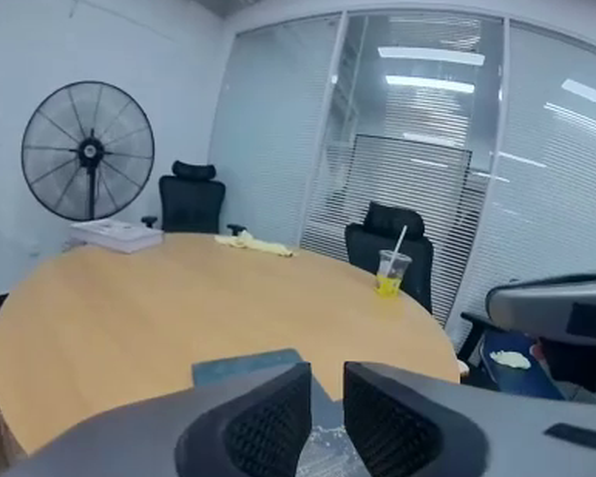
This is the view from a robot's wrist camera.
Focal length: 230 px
**Question:** How far is the notebook located at column 243, row 366 away from the point at column 487, row 257? Give it in inches. Answer in JSON.
**Answer:** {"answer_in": 53.9}

**Question:** Which is nearer to us in this shot, the point at column 487, row 257 or the notebook located at column 243, row 366? Answer in JSON.
**Answer:** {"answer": "notebook located at column 243, row 366"}

**Question:** Find the depth of the point at column 215, row 71. Give it in inches. Answer in JSON.
**Answer:** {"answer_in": 74.0}

**Question:** Find the distance between the point at column 460, row 139 and the camera. Give it in inches. Answer in JSON.
**Answer:** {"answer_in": 43.0}

**Question:** The point at column 343, row 148 is how far from the camera? Give it in inches. Answer in JSON.
**Answer:** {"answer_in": 57.1}

**Question:** Work out how far the point at column 215, row 71 is from the point at column 250, row 277. Give it in inches. Answer in JSON.
**Answer:** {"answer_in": 86.0}

**Question:** Given the point at column 127, row 218 and the point at column 250, row 277, return the one farther from the camera. Answer in JSON.
**Answer:** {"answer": "point at column 127, row 218"}

**Question:** How far off is the point at column 505, row 230 from whoever took this picture? Give it in inches. Answer in JSON.
**Answer:** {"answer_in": 38.9}

